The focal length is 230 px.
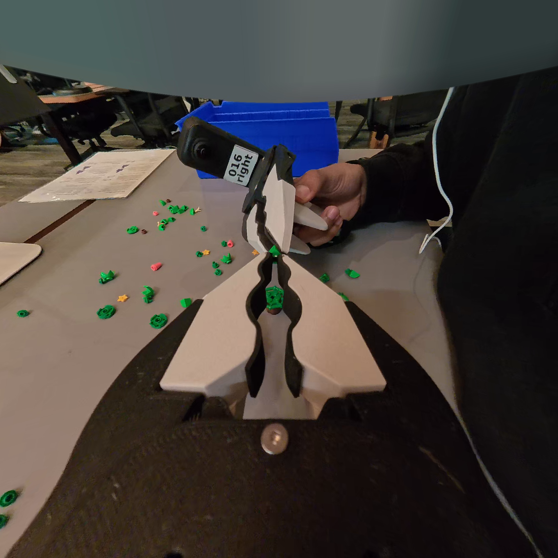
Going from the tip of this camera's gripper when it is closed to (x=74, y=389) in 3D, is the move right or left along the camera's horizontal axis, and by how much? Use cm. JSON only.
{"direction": "left", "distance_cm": 17.1}

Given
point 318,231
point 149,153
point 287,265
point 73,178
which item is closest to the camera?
point 287,265

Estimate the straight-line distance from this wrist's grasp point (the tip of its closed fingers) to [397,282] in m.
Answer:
0.17

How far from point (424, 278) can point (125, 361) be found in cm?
31.7

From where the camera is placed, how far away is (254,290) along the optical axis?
0.10m

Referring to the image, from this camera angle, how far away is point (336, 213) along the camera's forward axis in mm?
239

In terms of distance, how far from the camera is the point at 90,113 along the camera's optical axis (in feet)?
6.39

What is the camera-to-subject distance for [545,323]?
0.14 metres

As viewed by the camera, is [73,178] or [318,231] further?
[73,178]

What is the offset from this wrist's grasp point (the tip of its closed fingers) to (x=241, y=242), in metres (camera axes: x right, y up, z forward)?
(-0.053, 0.037, 0.177)

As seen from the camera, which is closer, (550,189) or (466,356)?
(550,189)

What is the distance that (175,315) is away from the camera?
24.5 cm

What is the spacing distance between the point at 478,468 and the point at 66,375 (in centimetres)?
27.9

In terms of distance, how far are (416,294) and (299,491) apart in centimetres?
25.2

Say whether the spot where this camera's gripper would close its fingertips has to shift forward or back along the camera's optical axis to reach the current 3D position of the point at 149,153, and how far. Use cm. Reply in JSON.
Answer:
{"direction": "forward", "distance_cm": 46.7}

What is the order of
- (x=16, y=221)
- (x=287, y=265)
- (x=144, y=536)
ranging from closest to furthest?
(x=144, y=536), (x=287, y=265), (x=16, y=221)

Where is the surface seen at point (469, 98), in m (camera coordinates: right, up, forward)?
(0.176, 0.166, 0.216)

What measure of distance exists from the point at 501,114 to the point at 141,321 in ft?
1.24

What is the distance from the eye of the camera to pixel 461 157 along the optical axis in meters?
0.24

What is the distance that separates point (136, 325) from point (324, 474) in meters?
0.25

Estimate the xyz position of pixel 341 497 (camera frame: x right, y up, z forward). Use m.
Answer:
(0.011, -0.040, 0.042)

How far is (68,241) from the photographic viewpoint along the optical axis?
352 millimetres

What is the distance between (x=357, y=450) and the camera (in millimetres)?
49

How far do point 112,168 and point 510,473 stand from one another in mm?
776

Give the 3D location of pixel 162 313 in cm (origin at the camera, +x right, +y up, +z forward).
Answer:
(-12.4, -3.7, 24.8)

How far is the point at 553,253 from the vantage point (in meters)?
0.14

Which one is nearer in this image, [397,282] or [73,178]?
[397,282]
